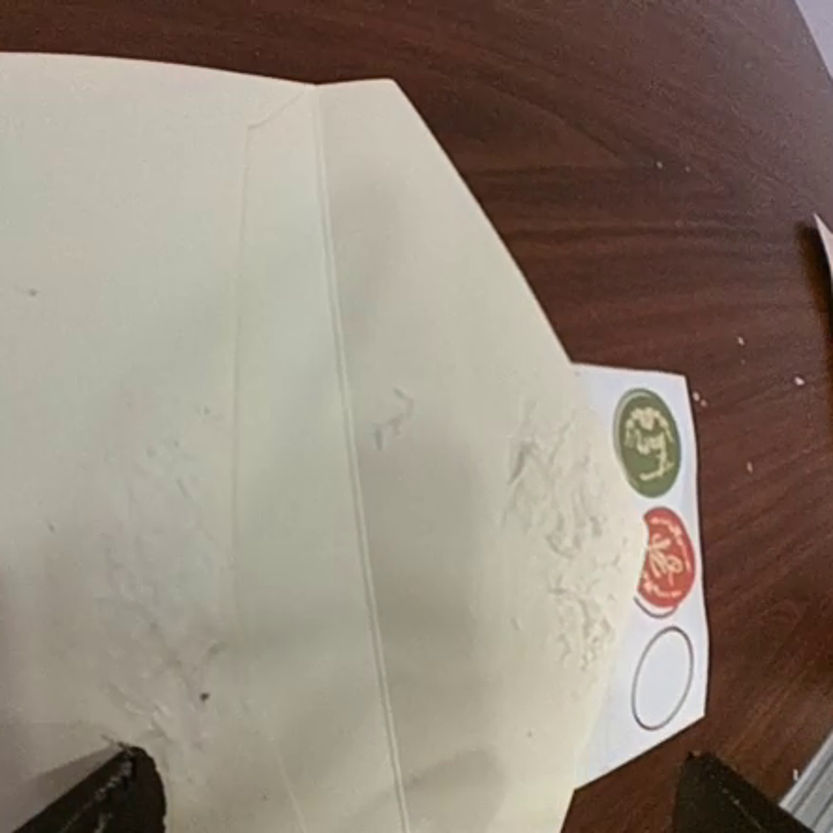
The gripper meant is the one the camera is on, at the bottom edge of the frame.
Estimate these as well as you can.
How far forward must the end effector still travel before its fingertips draw even with the envelope near (75,378)?
[A] 30 millimetres
[B] 19 millimetres
[C] 12 millimetres
Answer: A
Horizontal and vertical move so the jaws point at the envelope near (75,378)?
[A] left: 58 millimetres, then down: 61 millimetres
[B] right: 58 millimetres, then up: 61 millimetres
[C] right: 58 millimetres, then down: 61 millimetres
[D] left: 58 millimetres, then up: 61 millimetres
Answer: D
